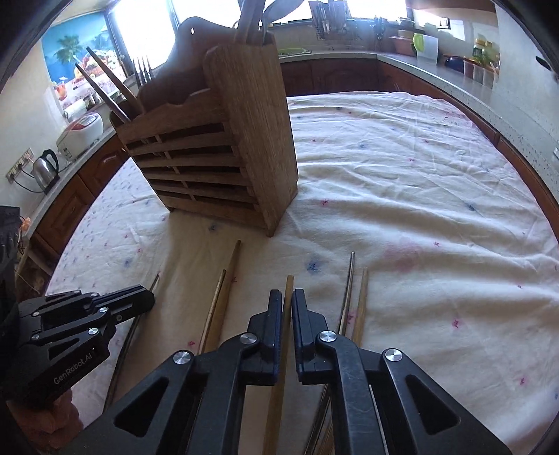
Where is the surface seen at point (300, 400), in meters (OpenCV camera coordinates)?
(0.009, 0.088, 0.095)

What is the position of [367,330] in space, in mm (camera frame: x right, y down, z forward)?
(49, 53, 112)

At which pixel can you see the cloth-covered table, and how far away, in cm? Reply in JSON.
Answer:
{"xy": [419, 195], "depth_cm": 16.4}

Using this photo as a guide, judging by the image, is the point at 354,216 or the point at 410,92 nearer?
the point at 354,216

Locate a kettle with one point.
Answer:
(45, 168)

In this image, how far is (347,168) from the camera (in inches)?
7.97

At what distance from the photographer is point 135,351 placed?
124 mm

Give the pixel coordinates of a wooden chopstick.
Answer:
(289,284)

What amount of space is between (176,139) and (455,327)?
0.22 metres

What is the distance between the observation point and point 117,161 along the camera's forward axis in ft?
2.89

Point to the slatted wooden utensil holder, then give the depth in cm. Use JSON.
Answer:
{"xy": [223, 154], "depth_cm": 11.9}

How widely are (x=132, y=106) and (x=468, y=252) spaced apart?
1.032 feet

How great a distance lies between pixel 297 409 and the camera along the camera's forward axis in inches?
3.60

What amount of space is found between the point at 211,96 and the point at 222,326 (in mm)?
136

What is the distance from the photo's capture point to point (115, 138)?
0.84 m

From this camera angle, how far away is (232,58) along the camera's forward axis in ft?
0.25

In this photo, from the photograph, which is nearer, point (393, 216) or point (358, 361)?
point (358, 361)

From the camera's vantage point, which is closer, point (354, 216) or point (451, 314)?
point (451, 314)

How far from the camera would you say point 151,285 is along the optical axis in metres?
0.16

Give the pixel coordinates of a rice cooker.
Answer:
(81, 133)

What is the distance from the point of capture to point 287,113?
0.14 m

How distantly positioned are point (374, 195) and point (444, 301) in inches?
4.21
